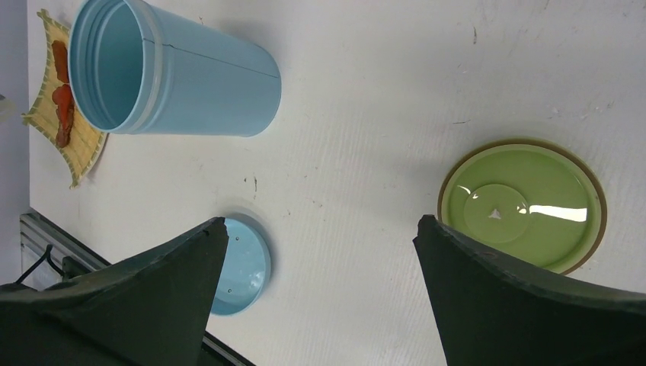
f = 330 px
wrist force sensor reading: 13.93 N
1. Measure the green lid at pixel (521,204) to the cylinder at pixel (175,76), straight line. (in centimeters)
27.6
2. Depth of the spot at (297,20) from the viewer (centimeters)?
33.6
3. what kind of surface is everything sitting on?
it's all on a white tabletop with some scuffs and dark marks.
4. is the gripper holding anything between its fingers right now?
no, there's nothing held between the fingers.
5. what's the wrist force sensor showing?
13.93 N
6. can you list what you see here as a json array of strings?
["blue cylindrical container", "small round blue lid or dish", "round green lid or dish", "tan mat or tray with reddish-brown pieces on it", "two dark gripper fingers", "white tabletop"]
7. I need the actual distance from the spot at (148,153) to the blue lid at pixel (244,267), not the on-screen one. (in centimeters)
23.6
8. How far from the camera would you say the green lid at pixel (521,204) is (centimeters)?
24.7
